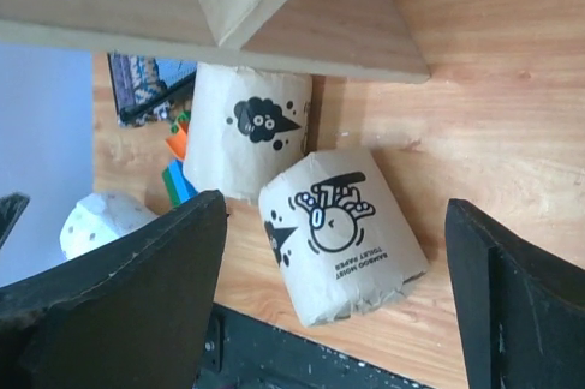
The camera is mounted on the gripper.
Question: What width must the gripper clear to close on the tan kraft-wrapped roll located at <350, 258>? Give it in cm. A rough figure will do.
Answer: I'd put it at 11 cm.

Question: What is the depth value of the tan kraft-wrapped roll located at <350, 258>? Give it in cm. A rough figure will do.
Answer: Around 37 cm.

